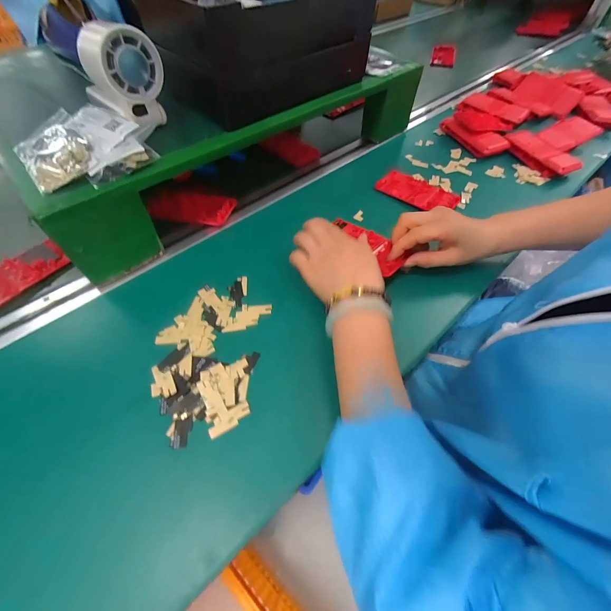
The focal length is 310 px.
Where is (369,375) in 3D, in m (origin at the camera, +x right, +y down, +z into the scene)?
(0.052, 0.057, 0.250)

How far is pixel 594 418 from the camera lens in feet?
0.51

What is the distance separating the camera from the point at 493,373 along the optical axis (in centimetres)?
23.8

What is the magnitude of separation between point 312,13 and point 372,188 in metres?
0.22

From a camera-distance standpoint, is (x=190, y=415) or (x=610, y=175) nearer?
(x=190, y=415)

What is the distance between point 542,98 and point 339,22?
1.687ft

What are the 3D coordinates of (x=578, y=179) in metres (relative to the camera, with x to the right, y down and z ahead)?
(0.454, -0.211, 0.509)

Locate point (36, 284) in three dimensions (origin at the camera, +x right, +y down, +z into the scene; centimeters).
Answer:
(-31.4, -2.4, 35.8)

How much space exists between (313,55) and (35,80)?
0.43m

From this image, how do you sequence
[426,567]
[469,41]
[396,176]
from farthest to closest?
[469,41] → [396,176] → [426,567]

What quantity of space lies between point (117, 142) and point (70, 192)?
7.4 centimetres

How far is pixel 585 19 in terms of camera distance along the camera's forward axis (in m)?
0.96

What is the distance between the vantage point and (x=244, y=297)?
14.12 inches

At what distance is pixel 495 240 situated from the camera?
0.34 metres

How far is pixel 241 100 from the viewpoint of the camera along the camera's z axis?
0.40 meters

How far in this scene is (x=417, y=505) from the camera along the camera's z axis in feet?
0.64

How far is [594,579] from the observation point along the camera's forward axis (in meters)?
0.12

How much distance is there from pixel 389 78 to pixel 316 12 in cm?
17.0

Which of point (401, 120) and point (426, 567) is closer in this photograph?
point (426, 567)

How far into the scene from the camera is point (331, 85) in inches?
16.88

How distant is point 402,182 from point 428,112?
0.940 feet

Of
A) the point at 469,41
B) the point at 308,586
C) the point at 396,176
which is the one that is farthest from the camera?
the point at 469,41

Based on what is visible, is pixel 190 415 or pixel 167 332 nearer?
pixel 190 415
